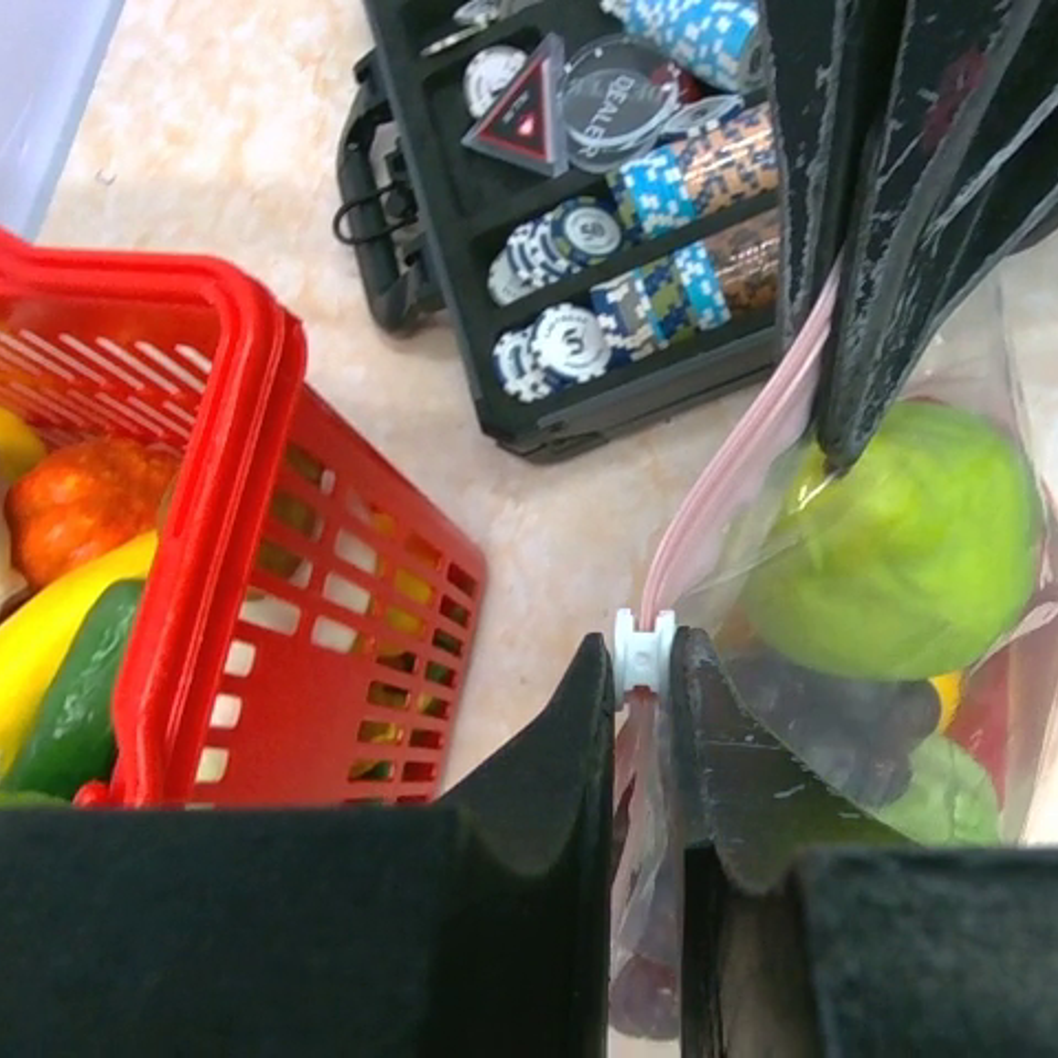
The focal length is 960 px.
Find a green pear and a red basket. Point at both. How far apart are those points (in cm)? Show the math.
Green pear: pixel (891, 585), depth ≈ 21.1 cm
Red basket: pixel (287, 695), depth ≈ 29.9 cm
Gap across the image ≈ 17.2 cm
Depth gap = 29.9 - 21.1 = 8.8 cm
Straight-line distance = √(gap across the image² + depth gap²) = √(17.2² + 8.8²) = 19.3 cm
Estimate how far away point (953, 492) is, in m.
0.205
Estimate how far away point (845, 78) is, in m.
0.126
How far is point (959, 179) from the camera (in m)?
0.136
